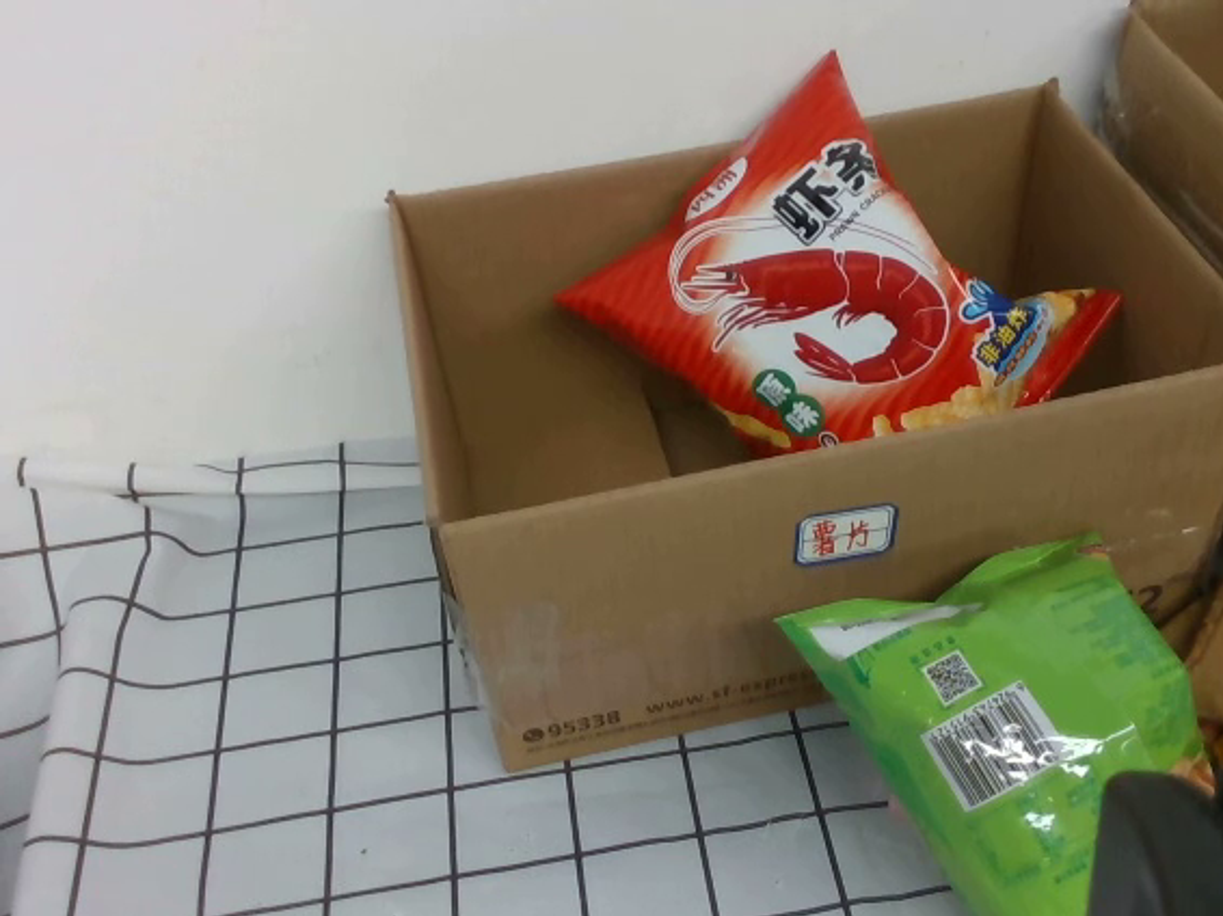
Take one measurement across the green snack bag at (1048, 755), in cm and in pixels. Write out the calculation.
Real span: about 10.2 cm
Opposite edges: (925, 835), (1183, 670)
Apparent span = sqrt((1183 - 925)^2 + (835 - 670)^2) = 306 px
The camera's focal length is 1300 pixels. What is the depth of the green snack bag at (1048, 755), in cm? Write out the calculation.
Distance from the camera = focal length * real span / apparent span = 1300 * 10.2 / 306 = 43.3 cm
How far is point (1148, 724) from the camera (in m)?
0.426
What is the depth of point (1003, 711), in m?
0.426
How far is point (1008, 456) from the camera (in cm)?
46.7
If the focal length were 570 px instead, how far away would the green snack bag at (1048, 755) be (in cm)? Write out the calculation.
Distance from the camera = focal length * real span / apparent span = 570 * 10.2 / 306 = 19.0 cm
